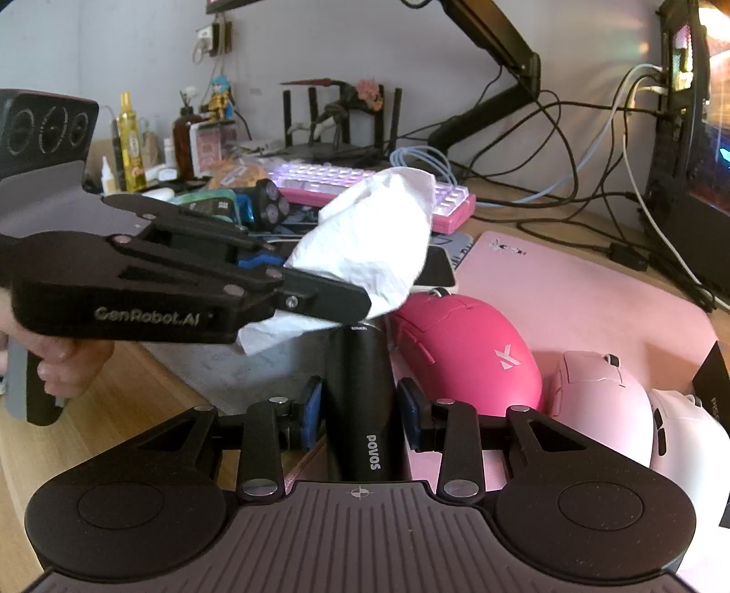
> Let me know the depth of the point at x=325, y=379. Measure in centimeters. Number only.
12.8
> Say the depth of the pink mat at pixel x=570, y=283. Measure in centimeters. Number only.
27.0
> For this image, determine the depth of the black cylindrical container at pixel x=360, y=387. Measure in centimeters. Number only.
11.5
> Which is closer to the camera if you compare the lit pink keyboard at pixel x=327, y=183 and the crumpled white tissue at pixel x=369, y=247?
crumpled white tissue
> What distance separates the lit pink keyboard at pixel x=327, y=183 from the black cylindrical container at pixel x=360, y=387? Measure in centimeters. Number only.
35.1
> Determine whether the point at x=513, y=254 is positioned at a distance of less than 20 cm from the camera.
No
